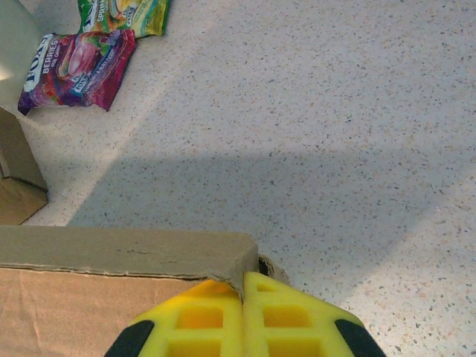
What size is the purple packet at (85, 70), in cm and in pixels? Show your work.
Real size ≈ 13.5 cm
Endpoints: (27, 74), (124, 69)
Size in the image = √((124 - 27)² + (74 - 69)²) = 97 px
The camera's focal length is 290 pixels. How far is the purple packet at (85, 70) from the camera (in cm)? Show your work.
Depth = focal length × real size / size in the image = 290 × 13.5 / 97 = 40.4 cm
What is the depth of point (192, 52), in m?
0.39
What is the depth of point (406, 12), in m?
0.33
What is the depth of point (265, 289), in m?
0.08
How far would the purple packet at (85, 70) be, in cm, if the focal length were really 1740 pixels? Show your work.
Depth = focal length × real size / size in the image = 1740 × 13.5 / 97 = 242.2 cm
